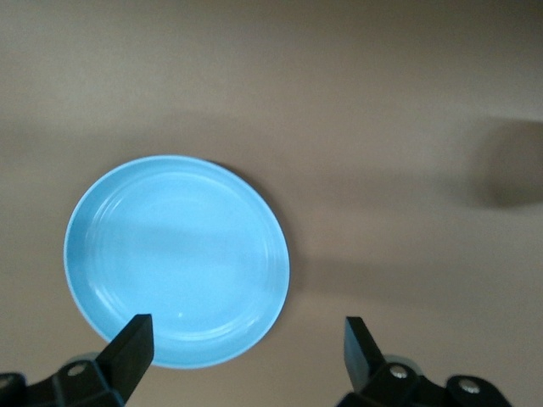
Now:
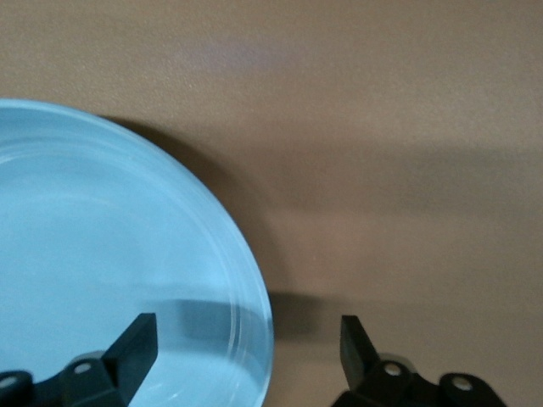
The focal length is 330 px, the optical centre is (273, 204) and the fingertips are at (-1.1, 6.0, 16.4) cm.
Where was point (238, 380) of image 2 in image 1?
[267, 301]
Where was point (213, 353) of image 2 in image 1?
[254, 286]
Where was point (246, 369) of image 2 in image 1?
[272, 295]
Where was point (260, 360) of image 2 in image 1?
[280, 290]
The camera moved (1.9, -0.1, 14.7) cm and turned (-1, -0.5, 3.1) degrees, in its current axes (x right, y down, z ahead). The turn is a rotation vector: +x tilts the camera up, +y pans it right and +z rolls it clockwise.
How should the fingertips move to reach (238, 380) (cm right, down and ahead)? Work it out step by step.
In image 1: (267, 301)
Lens distortion: small
With the camera's turn undone = (267, 301) rotated by (1, 0.5, -3.1) degrees = (275, 295)
Parallax in y = 295 - 380 = -85 px
Pixels from centre = 295 - 204 = 91 px
Depth = (focal length · move down - pixels from centre · move ahead) / parallax = (330 · (-0.1) - 91 · 14.7) / (-85) = (-33 - 1337.7) / (-85) = -1370.7 / (-85) = 16.1 cm
Right of the camera = (x - centre x) · depth / focal length = (238 - 273) · 16.1 / 330 = -1.7 cm
Down from the camera = (y - centre y) · depth / focal length = (380 - 204) · 16.1 / 330 = 8.6 cm
From the fingertips = (right, down, depth) - fingertips = (-1.7, 8.6, 16.1) - (-1.1, 6.0, 16.4) = (-0.6, 2.6, -0.3) cm
Is that point where the fingertips would close? no
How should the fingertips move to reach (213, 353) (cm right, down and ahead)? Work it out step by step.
In image 1: (254, 286)
Lens distortion: small
With the camera's turn undone = (254, 286) rotated by (1, 0.5, -3.1) degrees = (261, 281)
Parallax in y = 281 - 353 = -72 px
Pixels from centre = 281 - 204 = 77 px
Depth = (focal length · move down - pixels from centre · move ahead) / parallax = (330 · (-0.1) - 77 · 14.7) / (-72) = (-33 - 1131.9) / (-72) = -1164.9 / (-72) = 16.2 cm
Right of the camera = (x - centre x) · depth / focal length = (213 - 273) · 16.2 / 330 = -2.9 cm
Down from the camera = (y - centre y) · depth / focal length = (353 - 204) · 16.2 / 330 = 7.3 cm
From the fingertips = (right, down, depth) - fingertips = (-2.9, 7.3, 16.2) - (-1.1, 6.0, 16.4) = (-1.8, 1.3, -0.2) cm
Is that point where the fingertips would close? maybe
